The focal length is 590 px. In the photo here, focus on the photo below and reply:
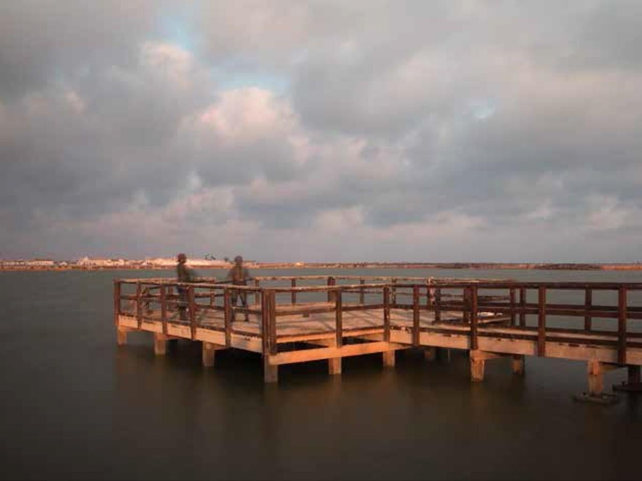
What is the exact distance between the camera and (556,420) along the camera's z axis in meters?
9.80

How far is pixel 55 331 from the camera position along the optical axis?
24.9 metres

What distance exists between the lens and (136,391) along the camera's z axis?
12.6m

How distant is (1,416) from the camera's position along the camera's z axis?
1076 centimetres

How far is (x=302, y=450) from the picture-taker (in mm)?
8666

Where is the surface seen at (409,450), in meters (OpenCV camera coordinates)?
(1.28, 3.06, 8.51)

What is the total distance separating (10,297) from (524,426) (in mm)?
49684

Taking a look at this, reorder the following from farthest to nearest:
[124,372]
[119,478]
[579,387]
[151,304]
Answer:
[151,304]
[124,372]
[579,387]
[119,478]

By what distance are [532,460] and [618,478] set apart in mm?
1072

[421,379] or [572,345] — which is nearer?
[572,345]

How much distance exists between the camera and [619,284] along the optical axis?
32.1ft

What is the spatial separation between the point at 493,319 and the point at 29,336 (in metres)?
18.0

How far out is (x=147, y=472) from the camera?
7.86 m

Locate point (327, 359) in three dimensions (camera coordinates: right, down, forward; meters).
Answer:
(0.16, 2.99, 14.65)

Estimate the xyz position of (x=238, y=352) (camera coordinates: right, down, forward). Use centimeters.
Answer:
(-225, 306, 1605)

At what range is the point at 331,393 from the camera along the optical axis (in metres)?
11.8

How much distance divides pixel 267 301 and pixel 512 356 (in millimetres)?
5965

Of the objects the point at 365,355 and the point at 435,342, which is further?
the point at 365,355

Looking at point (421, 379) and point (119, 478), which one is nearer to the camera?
point (119, 478)

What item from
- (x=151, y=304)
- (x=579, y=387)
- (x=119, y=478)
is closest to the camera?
(x=119, y=478)

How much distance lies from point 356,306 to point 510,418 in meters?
4.03

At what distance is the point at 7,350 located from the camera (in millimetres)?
19129

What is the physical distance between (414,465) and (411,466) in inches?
2.9
